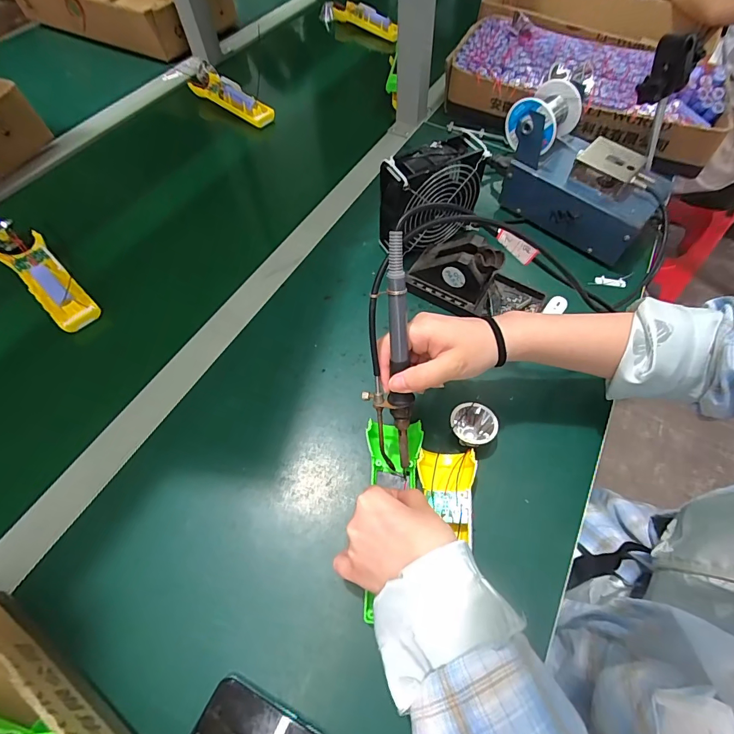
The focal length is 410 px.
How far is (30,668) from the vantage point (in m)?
0.275

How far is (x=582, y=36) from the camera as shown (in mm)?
684

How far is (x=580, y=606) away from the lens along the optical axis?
34.4cm

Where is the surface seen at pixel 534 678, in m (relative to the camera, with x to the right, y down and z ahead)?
(0.093, 0.171, 0.224)

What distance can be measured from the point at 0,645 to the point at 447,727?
27.5cm

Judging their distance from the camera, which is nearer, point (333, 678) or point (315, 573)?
point (333, 678)

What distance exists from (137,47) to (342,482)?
0.935 metres

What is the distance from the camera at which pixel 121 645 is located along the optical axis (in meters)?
0.333

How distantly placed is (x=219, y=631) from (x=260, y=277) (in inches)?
13.90

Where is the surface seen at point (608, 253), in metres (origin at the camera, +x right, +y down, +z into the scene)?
(0.306, -0.145, 0.493)

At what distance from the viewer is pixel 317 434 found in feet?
1.343

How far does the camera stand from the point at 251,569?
358 millimetres

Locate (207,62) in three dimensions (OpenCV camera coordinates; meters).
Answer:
(-0.302, -0.583, 0.781)

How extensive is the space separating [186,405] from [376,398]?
0.687 feet

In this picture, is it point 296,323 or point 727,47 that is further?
point 727,47

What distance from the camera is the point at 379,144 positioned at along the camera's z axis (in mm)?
642

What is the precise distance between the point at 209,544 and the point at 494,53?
0.788 meters

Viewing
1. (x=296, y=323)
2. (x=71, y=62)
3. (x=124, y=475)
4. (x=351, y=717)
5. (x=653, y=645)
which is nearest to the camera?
(x=653, y=645)

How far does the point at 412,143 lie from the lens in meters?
0.638

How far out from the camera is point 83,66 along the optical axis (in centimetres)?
81.4

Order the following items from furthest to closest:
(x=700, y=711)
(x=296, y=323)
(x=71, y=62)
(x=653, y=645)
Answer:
(x=71, y=62)
(x=296, y=323)
(x=653, y=645)
(x=700, y=711)

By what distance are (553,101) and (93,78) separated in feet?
2.813

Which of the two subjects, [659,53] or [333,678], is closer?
[333,678]
